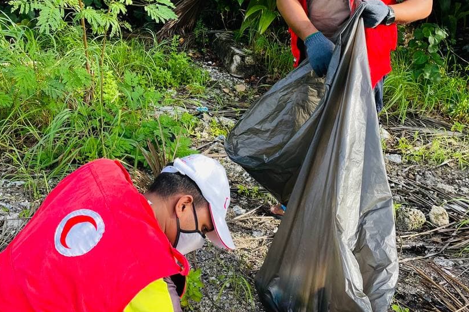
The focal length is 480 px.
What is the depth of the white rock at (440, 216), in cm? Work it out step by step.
Edge pixels: (438, 206), (438, 227)
True span ≈ 11.5 cm
Apparent span = 227 − 206 = 21 px
Distance from the camera = focal length × true span ÷ apparent span = 480 × 11.5 ÷ 21 = 262.9 cm
